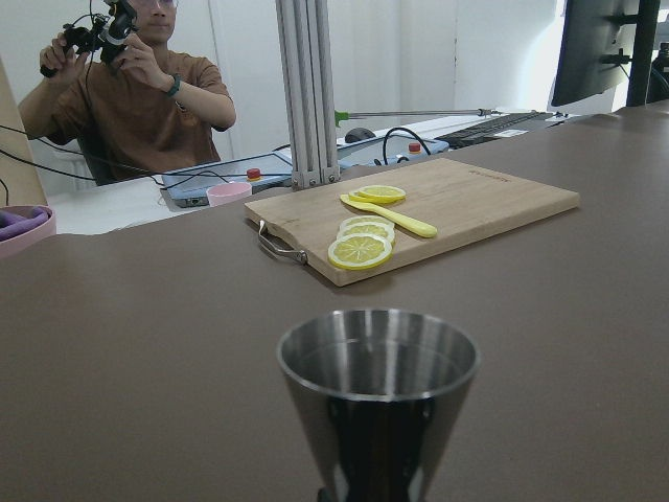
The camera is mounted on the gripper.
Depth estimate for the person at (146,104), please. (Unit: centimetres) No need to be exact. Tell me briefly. From the lens, the person at (146,104) is about 148 centimetres away.
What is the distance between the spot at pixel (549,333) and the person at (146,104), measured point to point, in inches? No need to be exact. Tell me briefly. The distance from the spot at pixel (549,333) to the person at (146,104) is 56 inches.
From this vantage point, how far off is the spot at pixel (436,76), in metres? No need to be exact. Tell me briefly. The spot at pixel (436,76) is at a depth of 2.51 metres.
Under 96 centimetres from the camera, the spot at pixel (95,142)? No
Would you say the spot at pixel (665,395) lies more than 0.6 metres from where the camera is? No
